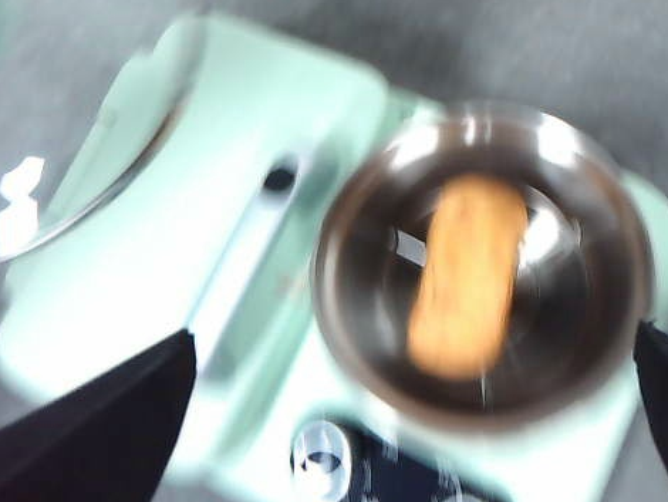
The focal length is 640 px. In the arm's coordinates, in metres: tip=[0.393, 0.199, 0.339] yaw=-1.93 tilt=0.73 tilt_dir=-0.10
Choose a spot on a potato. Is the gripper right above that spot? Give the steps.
Potato: pixel (468, 270)
Where the gripper would land: (503, 386)
Error right in the image ≈ -0.012 m
Error up in the image ≈ 0.049 m
Image right, in the arm's axes = (cos(yaw), sin(yaw)) = (cos(-1.93), sin(-1.93)) = (-0.352, -0.936)
Image up, in the arm's axes = (-sin(yaw), cos(yaw)) = (0.936, -0.352)
Move = error right × image right + error up × image up = -0.012 × (-0.352, -0.936) + 0.049 × (0.936, -0.352) = (0.050, -0.006) m
New position = tip + move = (0.393, 0.199) + (0.050, -0.006) = (0.443, 0.193) m
Distance to move = √(0.050² + (-0.006)²) = 0.050 m
Lined up (within 0.02 m)? 0.050 ≥ 0.02, so no
